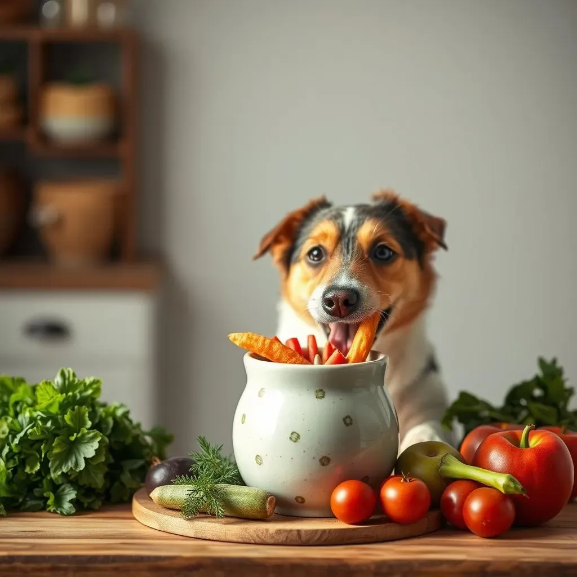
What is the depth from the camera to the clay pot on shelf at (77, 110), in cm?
313.5
